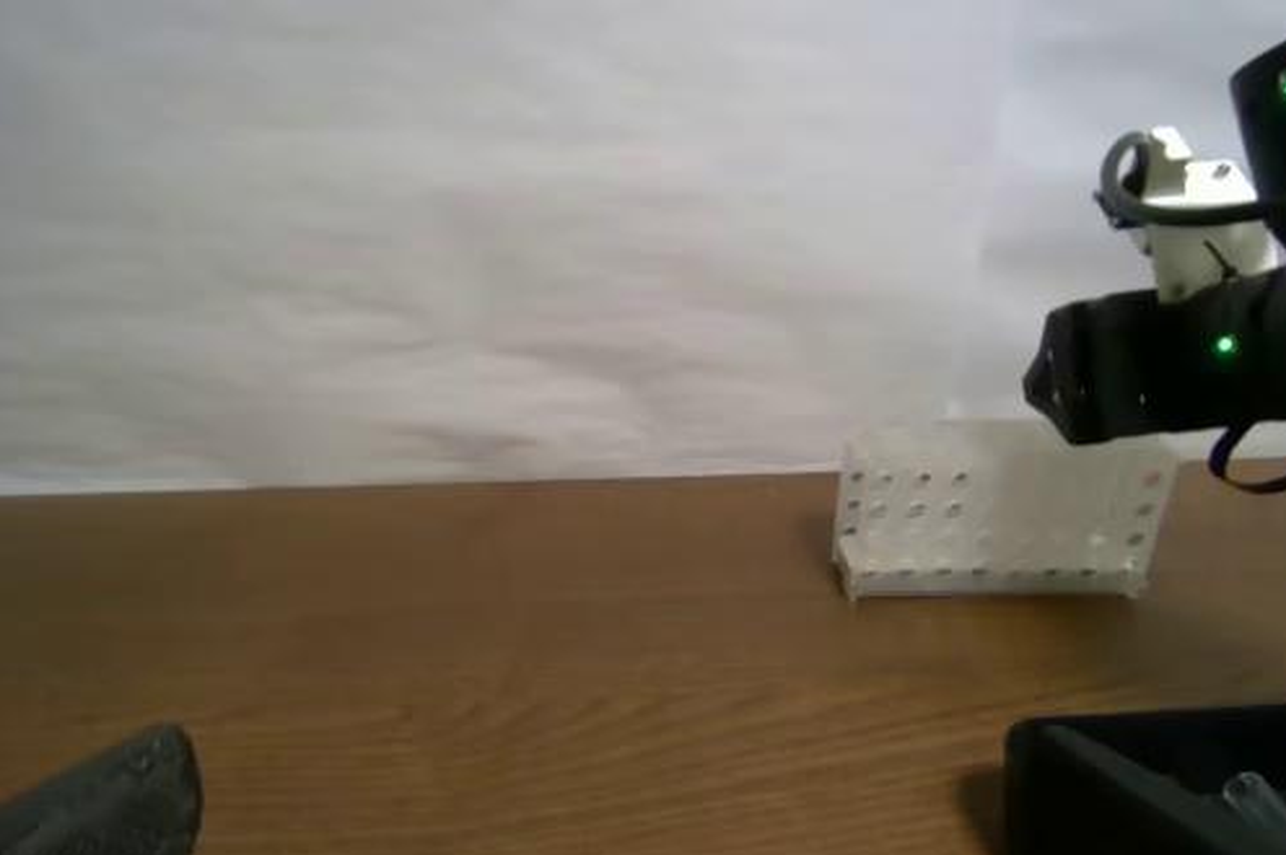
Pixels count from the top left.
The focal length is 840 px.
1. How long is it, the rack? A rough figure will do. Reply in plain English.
That's around 19 cm.
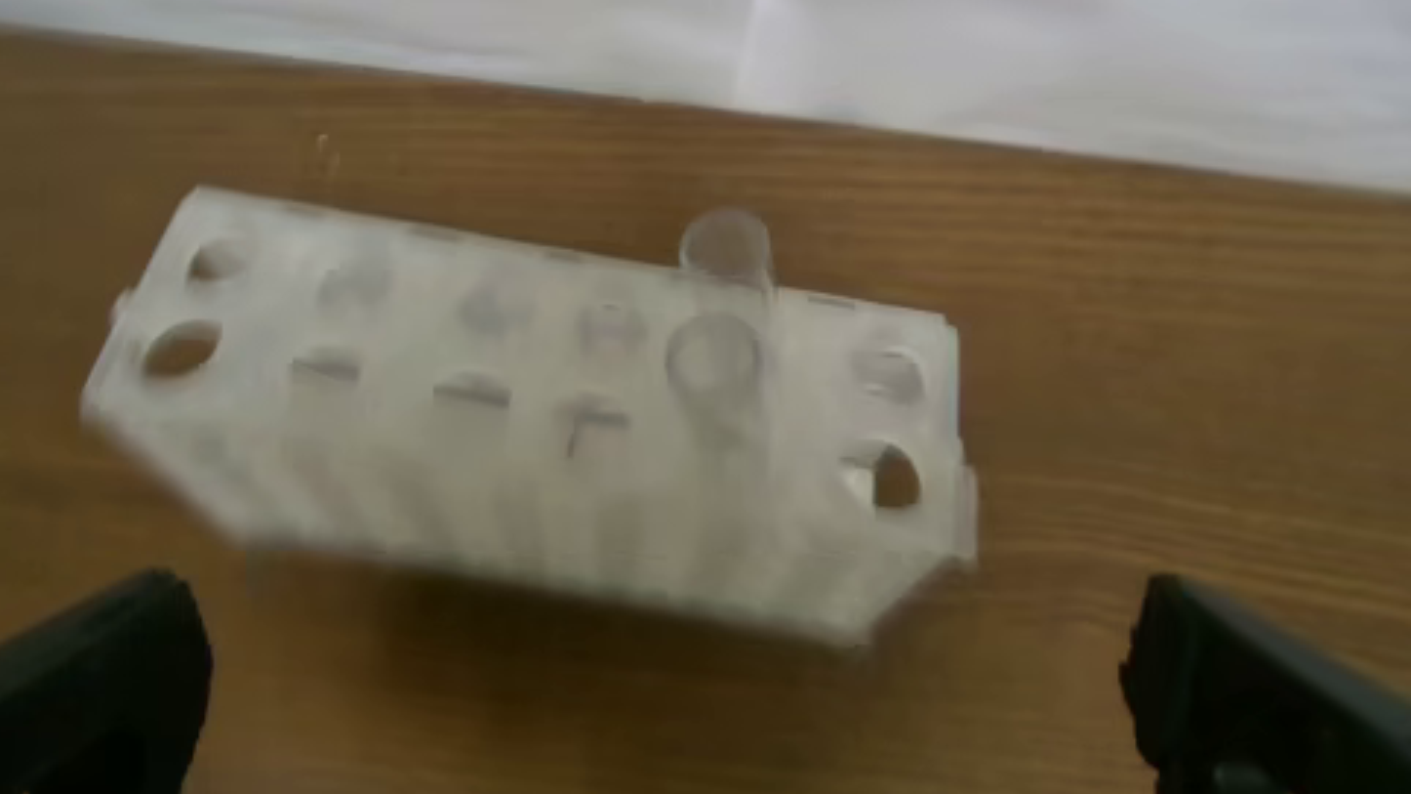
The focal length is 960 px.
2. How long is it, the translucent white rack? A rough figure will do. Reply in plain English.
That's around 19 cm.
